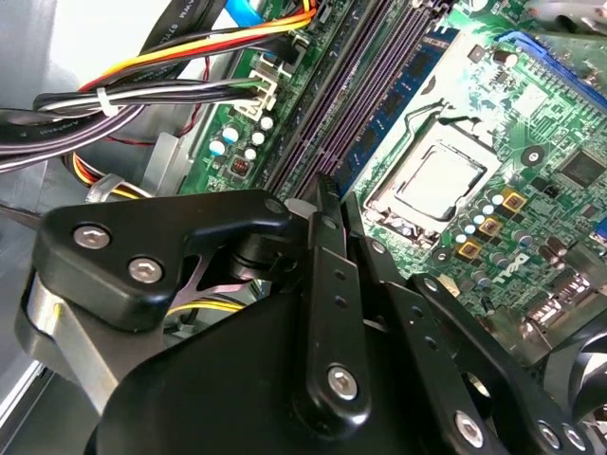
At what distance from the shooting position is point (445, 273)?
23.8 cm

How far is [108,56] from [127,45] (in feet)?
0.040

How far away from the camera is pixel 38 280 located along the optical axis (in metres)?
0.073

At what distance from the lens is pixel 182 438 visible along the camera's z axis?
2.07 inches

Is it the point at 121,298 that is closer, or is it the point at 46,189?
the point at 121,298

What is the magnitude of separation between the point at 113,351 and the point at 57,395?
17.6 cm

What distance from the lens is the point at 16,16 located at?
17.8 centimetres

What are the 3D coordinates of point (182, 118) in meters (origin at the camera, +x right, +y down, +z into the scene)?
(-0.063, -0.056, 0.197)

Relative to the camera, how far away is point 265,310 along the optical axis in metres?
0.084

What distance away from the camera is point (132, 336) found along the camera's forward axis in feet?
0.235

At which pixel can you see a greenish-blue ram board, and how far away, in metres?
[403,100], 0.153 metres

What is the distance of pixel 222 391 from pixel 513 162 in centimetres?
19.6

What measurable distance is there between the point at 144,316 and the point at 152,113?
156mm

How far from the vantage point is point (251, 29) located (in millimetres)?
125

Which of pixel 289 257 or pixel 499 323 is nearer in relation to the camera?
pixel 289 257

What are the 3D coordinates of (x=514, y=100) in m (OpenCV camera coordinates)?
(0.104, -0.061, 0.182)

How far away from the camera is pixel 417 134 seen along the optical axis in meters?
0.189

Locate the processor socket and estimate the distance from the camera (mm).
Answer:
[438, 181], 199 mm
